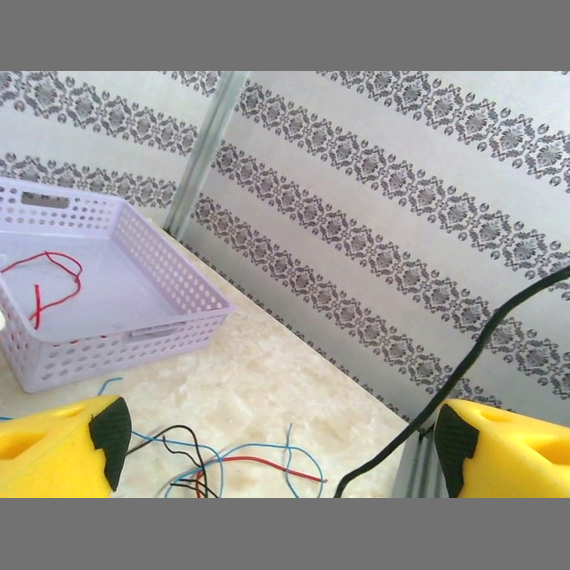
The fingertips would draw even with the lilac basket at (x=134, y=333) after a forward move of 238 mm.
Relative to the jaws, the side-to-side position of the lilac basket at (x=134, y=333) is 155 mm to the left.
